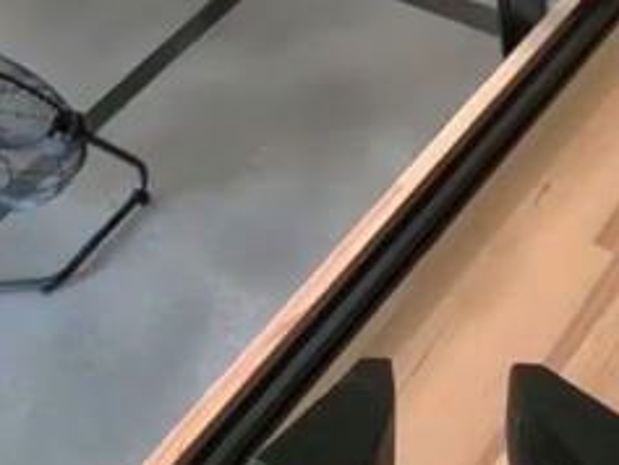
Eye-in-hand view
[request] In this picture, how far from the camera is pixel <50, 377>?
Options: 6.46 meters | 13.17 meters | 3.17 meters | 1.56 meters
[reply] 1.56 meters
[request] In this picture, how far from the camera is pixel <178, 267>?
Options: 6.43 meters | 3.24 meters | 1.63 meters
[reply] 1.63 meters
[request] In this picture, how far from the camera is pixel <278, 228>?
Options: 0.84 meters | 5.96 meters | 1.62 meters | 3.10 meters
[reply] 1.62 meters
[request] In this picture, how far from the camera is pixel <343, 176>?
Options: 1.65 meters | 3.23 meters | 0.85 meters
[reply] 1.65 meters
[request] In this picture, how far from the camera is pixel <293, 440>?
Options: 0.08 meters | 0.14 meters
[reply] 0.08 meters
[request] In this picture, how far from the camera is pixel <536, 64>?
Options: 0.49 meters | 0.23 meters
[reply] 0.49 meters
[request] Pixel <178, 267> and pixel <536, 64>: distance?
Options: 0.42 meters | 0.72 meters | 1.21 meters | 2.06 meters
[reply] 1.21 meters
